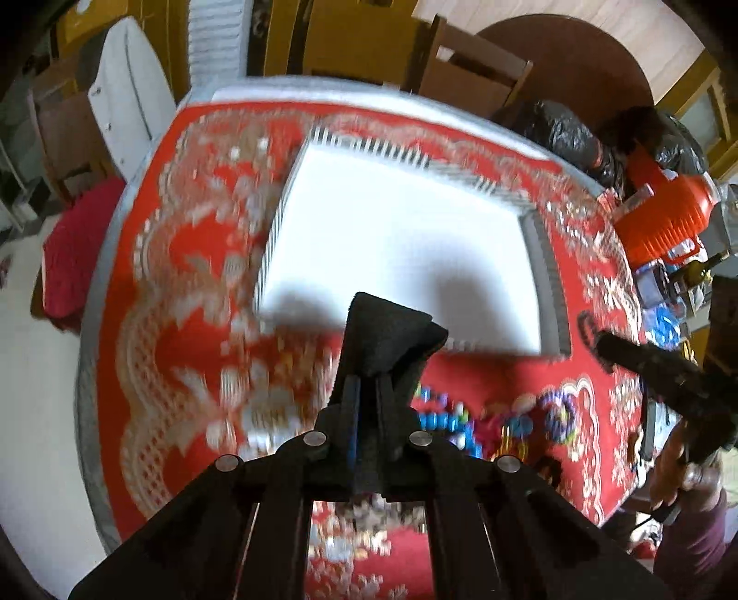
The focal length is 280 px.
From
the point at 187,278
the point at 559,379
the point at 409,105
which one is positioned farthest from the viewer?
the point at 409,105

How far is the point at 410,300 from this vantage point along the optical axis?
0.869ft

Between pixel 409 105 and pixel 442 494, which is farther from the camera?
pixel 409 105

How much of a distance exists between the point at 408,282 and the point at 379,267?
31mm

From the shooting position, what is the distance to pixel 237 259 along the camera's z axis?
0.770ft

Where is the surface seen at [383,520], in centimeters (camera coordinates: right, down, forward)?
(1.2, 17.6, 18.9)

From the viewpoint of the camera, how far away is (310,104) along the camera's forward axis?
0.348 m

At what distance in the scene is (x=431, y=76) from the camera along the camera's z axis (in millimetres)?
627

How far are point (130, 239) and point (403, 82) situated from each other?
0.912 metres

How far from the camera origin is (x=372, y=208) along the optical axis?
0.293 meters

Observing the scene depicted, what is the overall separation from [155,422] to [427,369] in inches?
9.51

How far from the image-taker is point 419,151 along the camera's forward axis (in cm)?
36.5

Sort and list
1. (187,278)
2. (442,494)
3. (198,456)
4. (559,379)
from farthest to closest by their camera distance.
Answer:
(559,379) → (187,278) → (198,456) → (442,494)

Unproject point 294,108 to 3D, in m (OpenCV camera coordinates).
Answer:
(-0.111, -0.300, 0.334)

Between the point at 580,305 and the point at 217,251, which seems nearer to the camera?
the point at 217,251

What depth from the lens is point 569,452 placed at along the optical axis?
260mm

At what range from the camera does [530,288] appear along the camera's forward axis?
32.3cm

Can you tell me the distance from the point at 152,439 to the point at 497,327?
347 millimetres

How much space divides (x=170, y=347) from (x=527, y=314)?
37.4cm

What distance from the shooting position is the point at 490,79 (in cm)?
64.6

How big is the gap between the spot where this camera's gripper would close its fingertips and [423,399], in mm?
122

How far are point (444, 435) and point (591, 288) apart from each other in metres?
0.400

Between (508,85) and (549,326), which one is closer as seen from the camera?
(549,326)

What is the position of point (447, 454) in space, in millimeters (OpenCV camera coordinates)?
(22, 41, 70)

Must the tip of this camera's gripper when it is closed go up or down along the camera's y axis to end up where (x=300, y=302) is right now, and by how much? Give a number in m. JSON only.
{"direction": "up", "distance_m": 0.041}

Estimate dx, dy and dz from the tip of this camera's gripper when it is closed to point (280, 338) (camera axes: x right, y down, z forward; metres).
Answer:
(-0.072, -0.012, 0.091)

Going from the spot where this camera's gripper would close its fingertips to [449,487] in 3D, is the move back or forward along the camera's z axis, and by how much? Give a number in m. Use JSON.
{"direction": "back", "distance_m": 0.073}
